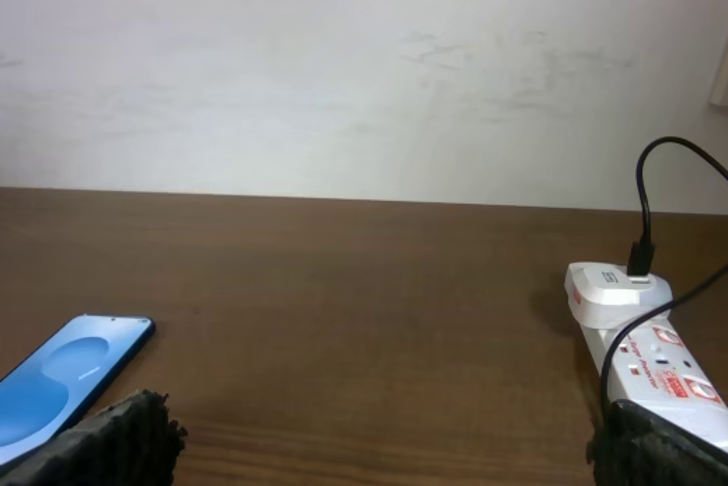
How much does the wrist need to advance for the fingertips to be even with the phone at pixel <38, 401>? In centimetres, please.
About 16.2 cm
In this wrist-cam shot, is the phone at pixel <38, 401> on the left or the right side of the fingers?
Left
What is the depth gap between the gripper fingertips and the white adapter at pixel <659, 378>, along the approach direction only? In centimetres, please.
About 16.9 cm
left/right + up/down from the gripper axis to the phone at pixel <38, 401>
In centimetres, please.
23.8 cm to the left, 14.7 cm down
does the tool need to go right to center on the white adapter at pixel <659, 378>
Yes
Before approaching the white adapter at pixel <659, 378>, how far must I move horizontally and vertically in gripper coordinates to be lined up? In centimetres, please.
18.0 cm to the right, 13.1 cm down
